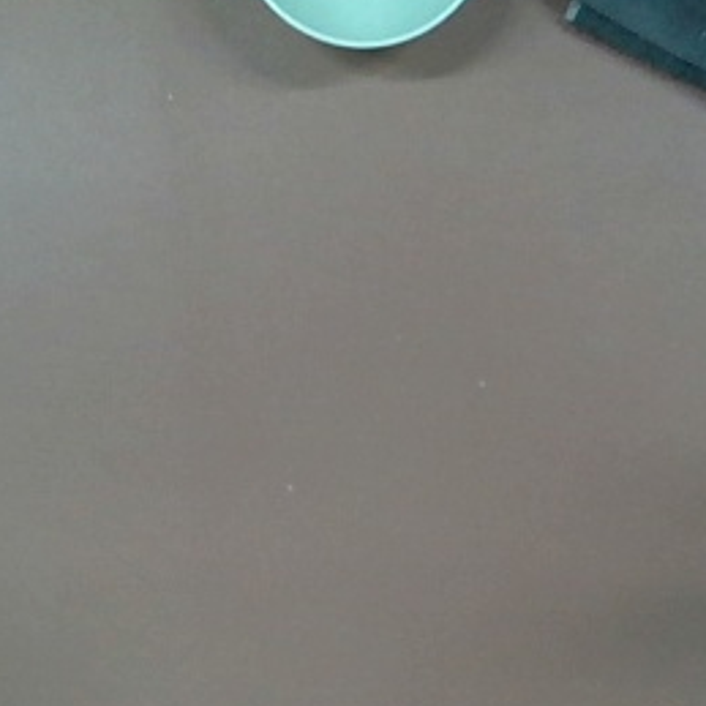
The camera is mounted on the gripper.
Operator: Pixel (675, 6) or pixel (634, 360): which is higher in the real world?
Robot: pixel (675, 6)
